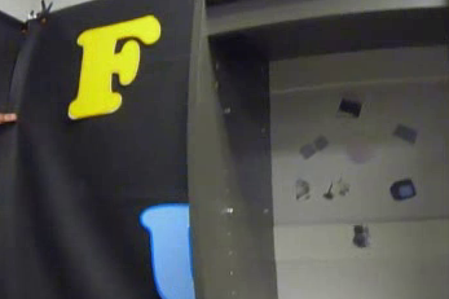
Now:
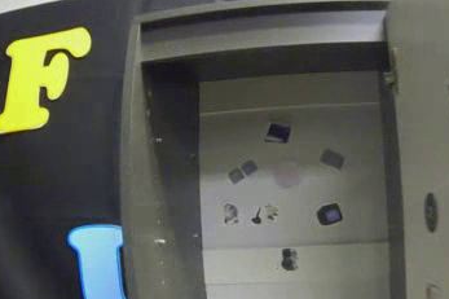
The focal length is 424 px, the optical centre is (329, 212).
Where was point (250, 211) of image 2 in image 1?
[322, 187]
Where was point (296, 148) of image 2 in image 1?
[368, 123]
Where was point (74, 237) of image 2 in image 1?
[146, 217]
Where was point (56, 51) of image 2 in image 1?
[126, 39]
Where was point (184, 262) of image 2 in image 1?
[254, 236]
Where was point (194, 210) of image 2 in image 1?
[265, 185]
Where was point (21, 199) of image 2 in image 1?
[95, 183]
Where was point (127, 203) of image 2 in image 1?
[194, 174]
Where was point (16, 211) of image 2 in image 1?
[89, 193]
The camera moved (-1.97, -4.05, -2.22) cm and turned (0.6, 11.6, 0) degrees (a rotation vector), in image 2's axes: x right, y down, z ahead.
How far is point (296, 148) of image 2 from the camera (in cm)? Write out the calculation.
In image 1: (368, 123)
Lens distortion: too large to triangulate
Estimated depth ~ 77.6 cm
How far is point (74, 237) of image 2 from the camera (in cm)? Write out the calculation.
In image 1: (146, 217)
Lens distortion: too large to triangulate
Estimated depth ~ 81.2 cm
